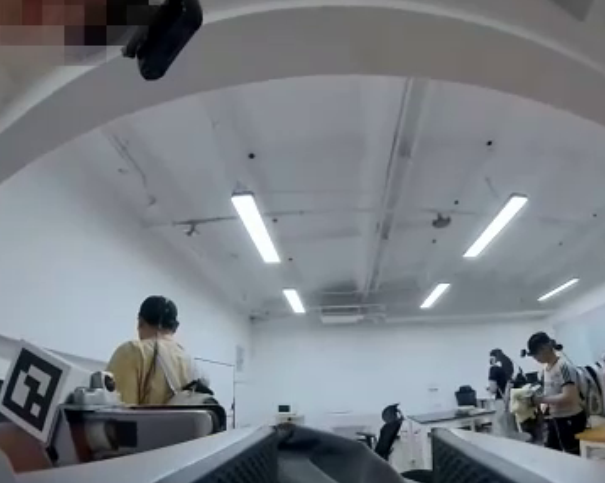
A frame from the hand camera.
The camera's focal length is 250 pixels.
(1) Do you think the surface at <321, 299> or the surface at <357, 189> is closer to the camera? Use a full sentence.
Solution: Looking at the surface at <321, 299> and the surface at <357, 189>, what sits nearer the lens is the surface at <357, 189>.
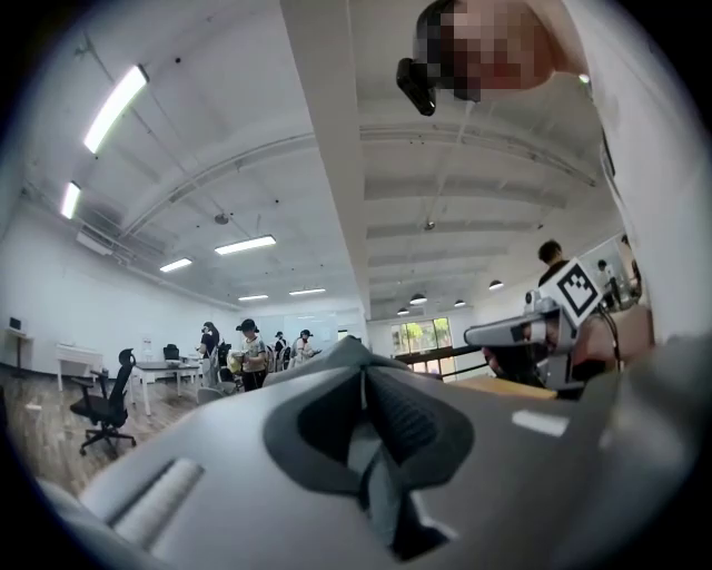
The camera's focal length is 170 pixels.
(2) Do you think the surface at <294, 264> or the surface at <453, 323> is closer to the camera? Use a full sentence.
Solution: Looking at the surface at <294, 264> and the surface at <453, 323>, what sits nearer the lens is the surface at <294, 264>.
